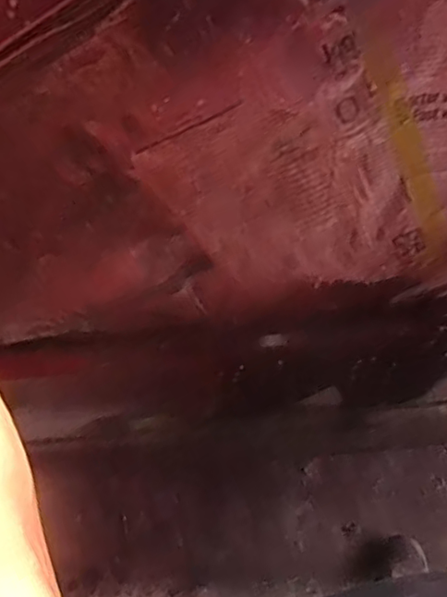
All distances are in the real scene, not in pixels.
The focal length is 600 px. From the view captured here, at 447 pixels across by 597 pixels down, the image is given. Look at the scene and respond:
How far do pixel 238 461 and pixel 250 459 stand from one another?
0.028m

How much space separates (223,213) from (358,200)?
0.323 ft

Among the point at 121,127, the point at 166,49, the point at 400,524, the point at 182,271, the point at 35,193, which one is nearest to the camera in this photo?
the point at 166,49

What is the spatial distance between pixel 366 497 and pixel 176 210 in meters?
1.079

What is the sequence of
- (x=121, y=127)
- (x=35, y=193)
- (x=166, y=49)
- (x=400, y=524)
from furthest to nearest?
(x=400, y=524), (x=35, y=193), (x=121, y=127), (x=166, y=49)

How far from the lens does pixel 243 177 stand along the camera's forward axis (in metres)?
0.413

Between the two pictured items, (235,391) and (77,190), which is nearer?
(77,190)

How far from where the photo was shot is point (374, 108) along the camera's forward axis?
38.1 centimetres

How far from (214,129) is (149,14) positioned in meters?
0.077

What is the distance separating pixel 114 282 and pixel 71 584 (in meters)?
0.989

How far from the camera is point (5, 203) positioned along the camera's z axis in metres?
0.421

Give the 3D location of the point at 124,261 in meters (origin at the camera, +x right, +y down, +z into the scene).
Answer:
(-0.077, -0.029, 0.469)

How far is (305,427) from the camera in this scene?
1.364 metres

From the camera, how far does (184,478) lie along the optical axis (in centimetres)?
136.6

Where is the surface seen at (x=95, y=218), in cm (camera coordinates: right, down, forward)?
(-9.2, -5.7, 43.6)

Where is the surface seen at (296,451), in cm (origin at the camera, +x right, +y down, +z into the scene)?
(17.0, 35.6, 136.9)

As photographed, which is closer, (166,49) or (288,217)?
(166,49)

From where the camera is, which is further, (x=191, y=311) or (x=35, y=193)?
(x=191, y=311)

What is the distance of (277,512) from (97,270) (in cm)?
102.4

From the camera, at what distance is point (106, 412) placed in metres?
1.368

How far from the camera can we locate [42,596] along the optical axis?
263mm

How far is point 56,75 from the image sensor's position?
35.5 centimetres

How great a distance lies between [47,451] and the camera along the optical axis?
1296 mm
